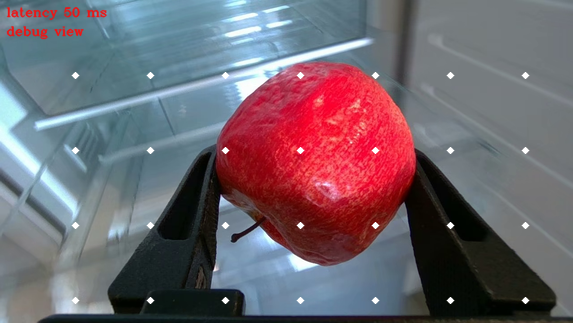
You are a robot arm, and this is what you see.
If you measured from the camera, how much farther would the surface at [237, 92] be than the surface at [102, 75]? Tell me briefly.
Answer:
That's about 0.078 m.
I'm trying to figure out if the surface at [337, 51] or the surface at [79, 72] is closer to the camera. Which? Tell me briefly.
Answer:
The surface at [79, 72] is the nearer one.
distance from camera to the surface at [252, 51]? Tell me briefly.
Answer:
About 0.434 m from the camera.
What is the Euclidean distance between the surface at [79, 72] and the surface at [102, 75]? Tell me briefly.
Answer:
Close to 0.025 m.
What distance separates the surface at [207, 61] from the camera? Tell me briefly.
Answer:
About 0.420 m from the camera.
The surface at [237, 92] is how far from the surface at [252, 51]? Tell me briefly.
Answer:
About 0.069 m.
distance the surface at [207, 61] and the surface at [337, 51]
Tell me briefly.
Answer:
~0.202 m
